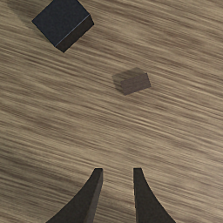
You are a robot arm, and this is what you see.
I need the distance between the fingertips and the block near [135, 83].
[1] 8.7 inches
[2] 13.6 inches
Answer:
[1]
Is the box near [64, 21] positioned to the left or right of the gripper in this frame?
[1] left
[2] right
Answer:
[1]
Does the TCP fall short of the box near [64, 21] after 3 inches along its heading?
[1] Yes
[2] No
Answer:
[1]
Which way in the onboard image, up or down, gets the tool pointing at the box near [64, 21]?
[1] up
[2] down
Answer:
[1]
